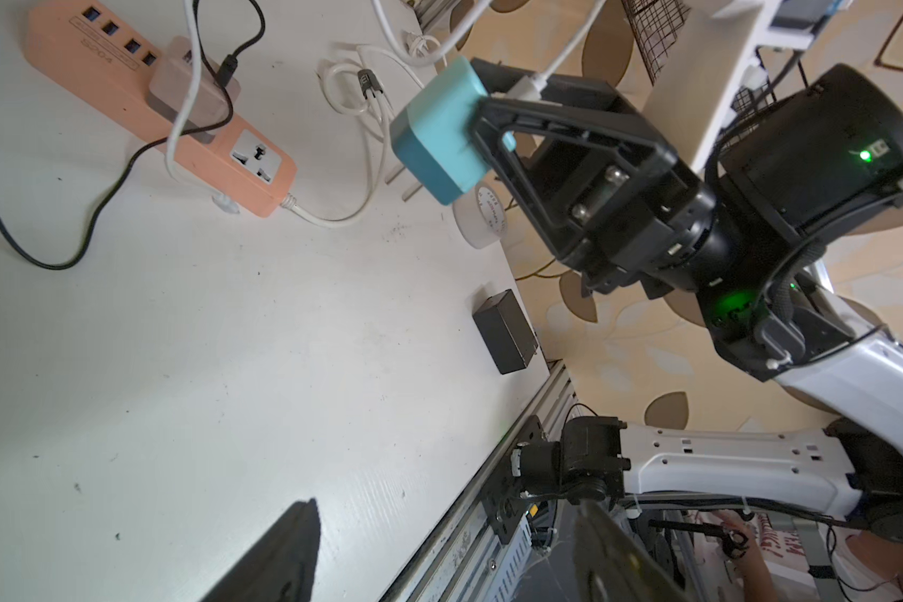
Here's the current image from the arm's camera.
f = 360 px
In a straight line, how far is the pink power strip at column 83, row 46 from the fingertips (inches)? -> 13.1 inches, roughly.
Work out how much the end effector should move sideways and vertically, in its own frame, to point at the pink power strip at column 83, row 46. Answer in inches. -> The sideways and vertical offset from the gripper's axis to the pink power strip at column 83, row 46 is 8.9 inches left and 5.1 inches up.
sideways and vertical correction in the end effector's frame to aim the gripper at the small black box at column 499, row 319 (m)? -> Aligning the claw with the small black box at column 499, row 319 in the gripper's own frame takes 0.077 metres right and 0.148 metres down.
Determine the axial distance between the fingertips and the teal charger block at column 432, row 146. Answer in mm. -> About 117 millimetres, forward only.
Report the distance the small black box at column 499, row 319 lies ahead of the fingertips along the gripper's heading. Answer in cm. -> Something like 39.5 centimetres.
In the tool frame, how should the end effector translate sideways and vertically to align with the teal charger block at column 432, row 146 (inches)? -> Move the gripper 0.3 inches left and 3.1 inches up.
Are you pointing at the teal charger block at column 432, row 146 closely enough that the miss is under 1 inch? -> No
